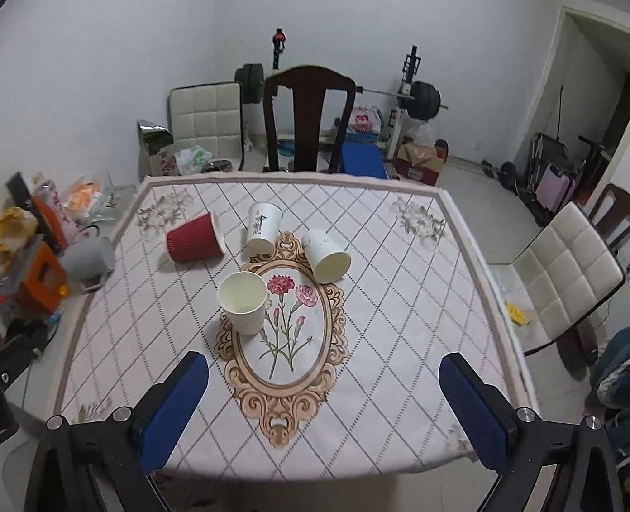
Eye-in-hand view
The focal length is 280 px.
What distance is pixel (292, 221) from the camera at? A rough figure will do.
62 centimeters
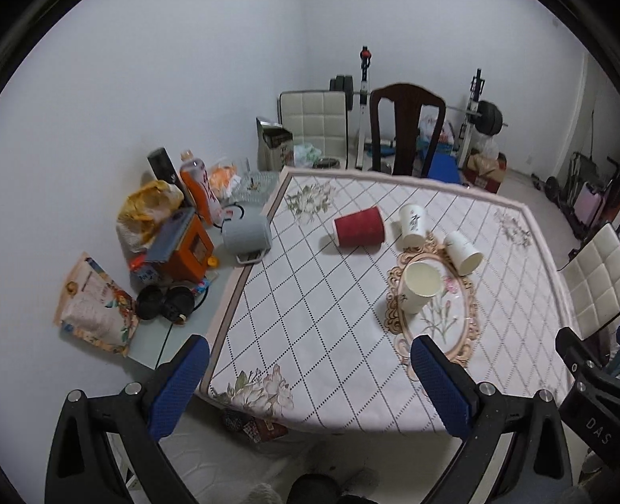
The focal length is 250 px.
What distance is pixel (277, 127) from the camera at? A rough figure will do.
112 centimeters
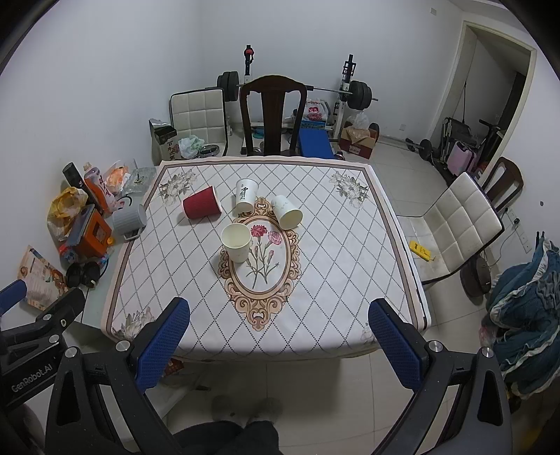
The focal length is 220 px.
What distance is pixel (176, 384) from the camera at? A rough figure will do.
57 centimeters
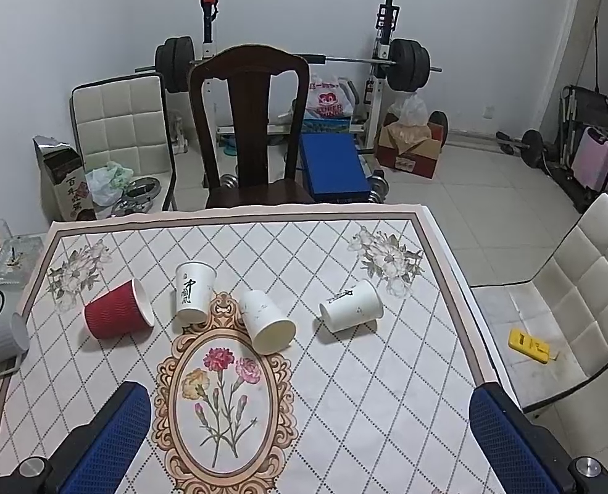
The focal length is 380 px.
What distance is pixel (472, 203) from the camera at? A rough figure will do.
217 centimeters
